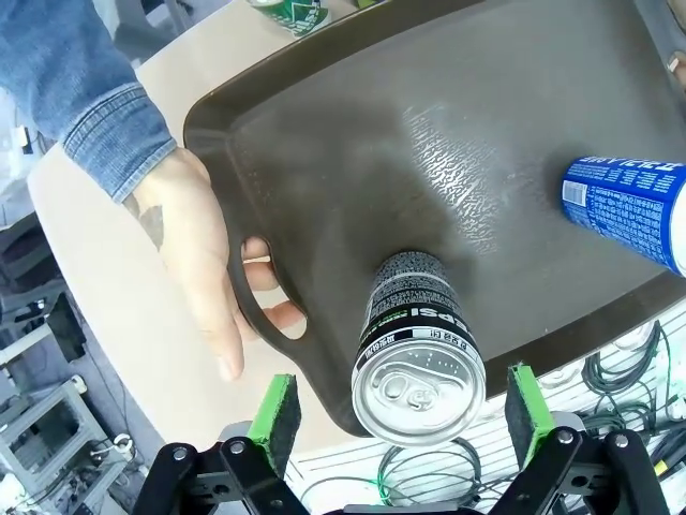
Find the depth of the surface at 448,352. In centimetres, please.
Roughly 15.9 centimetres
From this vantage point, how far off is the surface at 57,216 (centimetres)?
Roughly 49.2 centimetres
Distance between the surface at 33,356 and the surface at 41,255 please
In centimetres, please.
Roughly 107.4 centimetres
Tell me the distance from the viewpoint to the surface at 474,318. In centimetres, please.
Roughly 28.8 centimetres
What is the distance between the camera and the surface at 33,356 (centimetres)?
Roughly 183.5 centimetres
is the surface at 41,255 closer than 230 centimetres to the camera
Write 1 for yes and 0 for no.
1
